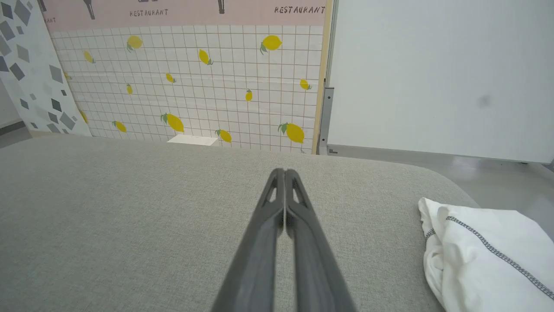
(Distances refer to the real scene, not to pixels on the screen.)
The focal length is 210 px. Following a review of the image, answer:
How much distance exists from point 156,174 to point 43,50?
1.190 m

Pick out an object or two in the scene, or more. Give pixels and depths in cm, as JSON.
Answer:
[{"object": "garment", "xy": [480, 255], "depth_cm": 19.5}]

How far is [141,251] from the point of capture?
9.25 inches

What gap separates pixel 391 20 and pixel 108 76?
1.231 meters

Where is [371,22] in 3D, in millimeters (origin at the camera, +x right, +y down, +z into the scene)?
(371, -514, 812)

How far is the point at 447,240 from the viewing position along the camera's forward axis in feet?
0.691

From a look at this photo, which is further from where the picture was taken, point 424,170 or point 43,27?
point 43,27

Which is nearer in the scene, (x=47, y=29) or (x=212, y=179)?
(x=212, y=179)

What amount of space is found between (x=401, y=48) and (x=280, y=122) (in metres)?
0.563

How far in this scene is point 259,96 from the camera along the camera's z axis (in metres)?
0.862

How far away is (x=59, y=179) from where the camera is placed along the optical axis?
0.351 metres

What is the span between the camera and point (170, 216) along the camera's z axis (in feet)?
0.921

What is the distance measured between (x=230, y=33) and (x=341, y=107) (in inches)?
22.29

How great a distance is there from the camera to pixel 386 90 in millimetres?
917

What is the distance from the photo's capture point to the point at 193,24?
0.780 metres

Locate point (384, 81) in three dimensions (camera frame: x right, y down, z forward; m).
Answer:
(0.465, -0.316, 0.901)

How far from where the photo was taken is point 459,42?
2.575 ft
